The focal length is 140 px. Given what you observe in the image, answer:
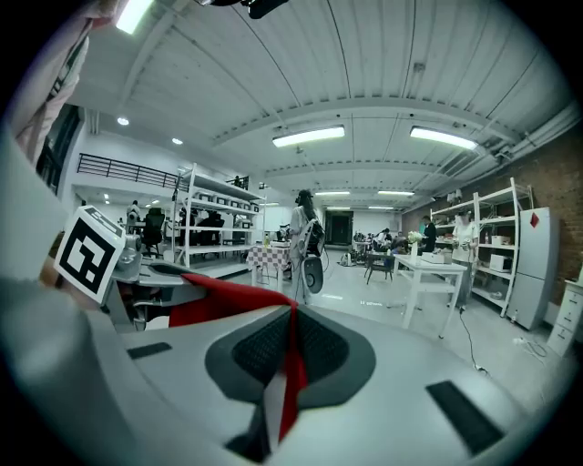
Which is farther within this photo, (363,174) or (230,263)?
(363,174)

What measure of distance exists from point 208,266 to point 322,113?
11.402ft

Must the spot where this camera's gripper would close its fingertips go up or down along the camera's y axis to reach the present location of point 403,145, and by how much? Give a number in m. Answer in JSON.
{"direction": "up", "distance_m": 1.896}

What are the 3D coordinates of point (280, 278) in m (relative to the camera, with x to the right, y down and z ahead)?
(-0.172, 0.616, 1.892)

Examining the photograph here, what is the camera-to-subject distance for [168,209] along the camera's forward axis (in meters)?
5.64

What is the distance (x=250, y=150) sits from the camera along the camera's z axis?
290.2cm

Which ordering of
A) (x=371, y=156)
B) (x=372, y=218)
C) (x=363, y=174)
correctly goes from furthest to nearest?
(x=372, y=218), (x=363, y=174), (x=371, y=156)

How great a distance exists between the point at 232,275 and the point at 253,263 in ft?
3.77

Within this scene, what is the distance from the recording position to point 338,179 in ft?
13.70

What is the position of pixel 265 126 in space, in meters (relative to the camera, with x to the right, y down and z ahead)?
(-0.433, -1.779, 1.871)

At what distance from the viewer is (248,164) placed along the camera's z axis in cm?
365.3

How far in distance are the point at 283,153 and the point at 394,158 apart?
2697mm

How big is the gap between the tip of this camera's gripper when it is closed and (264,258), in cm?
194.6

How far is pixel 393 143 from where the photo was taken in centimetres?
208.8

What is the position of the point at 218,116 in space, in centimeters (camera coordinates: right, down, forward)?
(-124.8, -201.7, 172.1)

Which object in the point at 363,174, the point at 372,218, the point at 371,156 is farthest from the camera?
the point at 372,218

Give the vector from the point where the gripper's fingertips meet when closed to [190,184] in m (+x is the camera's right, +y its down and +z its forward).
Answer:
(-1.517, -0.824, 1.623)

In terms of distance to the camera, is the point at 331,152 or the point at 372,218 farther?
the point at 372,218

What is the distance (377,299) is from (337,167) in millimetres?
3182

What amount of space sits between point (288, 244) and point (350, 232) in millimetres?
3512

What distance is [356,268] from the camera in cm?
387.3

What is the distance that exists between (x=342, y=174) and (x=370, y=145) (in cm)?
146.0

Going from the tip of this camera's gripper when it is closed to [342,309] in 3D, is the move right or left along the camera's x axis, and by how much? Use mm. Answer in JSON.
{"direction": "right", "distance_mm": 705}

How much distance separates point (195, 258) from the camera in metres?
3.04

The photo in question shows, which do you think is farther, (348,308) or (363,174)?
(363,174)

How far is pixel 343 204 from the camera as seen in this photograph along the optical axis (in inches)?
189.52

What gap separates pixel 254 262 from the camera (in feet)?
6.81
